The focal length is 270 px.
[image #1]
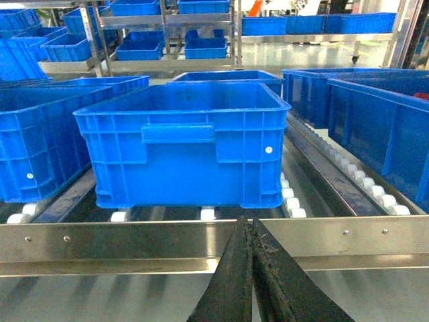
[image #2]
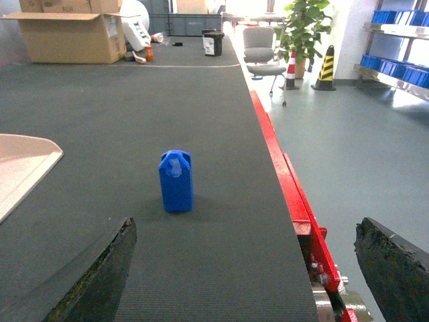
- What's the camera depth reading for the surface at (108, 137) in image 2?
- 67.1 cm
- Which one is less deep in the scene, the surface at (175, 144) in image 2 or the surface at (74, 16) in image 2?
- the surface at (175, 144) in image 2
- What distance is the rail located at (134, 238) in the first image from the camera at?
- 39.0 cm
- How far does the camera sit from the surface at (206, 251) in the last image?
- 35.7 cm
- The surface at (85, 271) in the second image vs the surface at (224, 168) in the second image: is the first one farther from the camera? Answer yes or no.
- no
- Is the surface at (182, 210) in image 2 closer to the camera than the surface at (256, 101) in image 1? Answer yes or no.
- yes
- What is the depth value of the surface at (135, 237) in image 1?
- 39.0 cm
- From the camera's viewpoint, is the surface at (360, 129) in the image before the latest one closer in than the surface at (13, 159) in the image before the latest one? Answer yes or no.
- no
